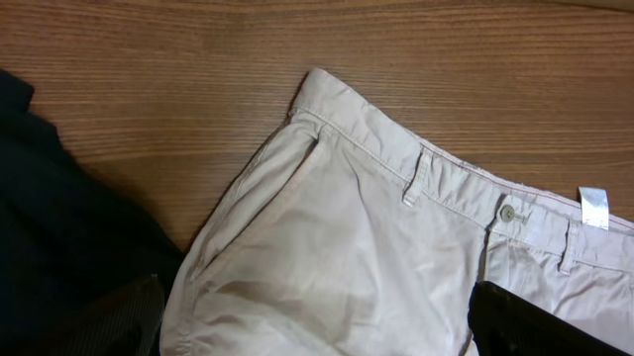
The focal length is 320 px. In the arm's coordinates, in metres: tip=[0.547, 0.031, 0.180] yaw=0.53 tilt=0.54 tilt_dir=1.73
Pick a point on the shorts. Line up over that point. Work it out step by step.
Shorts: at (358, 231)
Going straight down, the gripper lands at: (270, 227)
Error right in the image ≈ 0.079 m
Error up in the image ≈ -0.006 m
Image right, in the arm's axes = (cos(yaw), sin(yaw)) = (cos(0.53), sin(0.53)) = (0.863, 0.506)
Image up, in the arm's axes = (-sin(yaw), cos(yaw)) = (-0.506, 0.863)
Move = error right · image right + error up · image up = 0.079 · (0.863, 0.506) + (-0.006) · (-0.506, 0.863) = (0.071, 0.035) m
New position = tip + move = (0.547, 0.031) + (0.071, 0.035) = (0.618, 0.066) m
Length of the move = √(0.071² + 0.035²) = 0.079 m
Lined up to begin with (within 0.02 m)? 0.079 ≥ 0.02, so no
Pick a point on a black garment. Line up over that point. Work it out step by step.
Black garment: at (84, 241)
Going straight down, the gripper lands at: (270, 227)
Error right in the image ≈ -0.136 m
Error up in the image ≈ -0.008 m
Image right, in the arm's axes = (cos(yaw), sin(yaw)) = (cos(0.53), sin(0.53)) = (0.863, 0.506)
Image up, in the arm's axes = (-sin(yaw), cos(yaw)) = (-0.506, 0.863)
Move = error right · image right + error up · image up = -0.136 · (0.863, 0.506) + (-0.008) · (-0.506, 0.863) = (-0.113, -0.076) m
New position = tip + move = (0.547, 0.031) + (-0.113, -0.076) = (0.434, -0.045) m
Length of the move = √((-0.113)² + (-0.076)²) = 0.136 m
Lined up to begin with (within 0.02 m)? 0.136 ≥ 0.02, so no
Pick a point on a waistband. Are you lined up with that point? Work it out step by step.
Waistband: at (474, 193)
Going straight down, the gripper lands at: (270, 227)
Error right in the image ≈ 0.198 m
Error up in the image ≈ 0.031 m
Image right, in the arm's axes = (cos(yaw), sin(yaw)) = (cos(0.53), sin(0.53)) = (0.863, 0.506)
Image up, in the arm's axes = (-sin(yaw), cos(yaw)) = (-0.506, 0.863)
Move = error right · image right + error up · image up = 0.198 · (0.863, 0.506) + 0.031 · (-0.506, 0.863) = (0.155, 0.127) m
New position = tip + move = (0.547, 0.031) + (0.155, 0.127) = (0.702, 0.158) m
Length of the move = √(0.155² + 0.127²) = 0.200 m
Lined up (within 0.02 m)? 0.200 ≥ 0.02, so no
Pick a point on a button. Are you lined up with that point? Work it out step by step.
Button: at (507, 213)
Going straight down, the gripper lands at: (270, 227)
Error right in the image ≈ 0.238 m
Error up in the image ≈ 0.011 m
Image right, in the arm's axes = (cos(yaw), sin(yaw)) = (cos(0.53), sin(0.53)) = (0.863, 0.506)
Image up, in the arm's axes = (-sin(yaw), cos(yaw)) = (-0.506, 0.863)
Move = error right · image right + error up · image up = 0.238 · (0.863, 0.506) + 0.011 · (-0.506, 0.863) = (0.200, 0.130) m
New position = tip + move = (0.547, 0.031) + (0.200, 0.130) = (0.747, 0.161) m
Length of the move = √(0.200² + 0.130²) = 0.239 m
Lined up (within 0.02 m)? 0.239 ≥ 0.02, so no
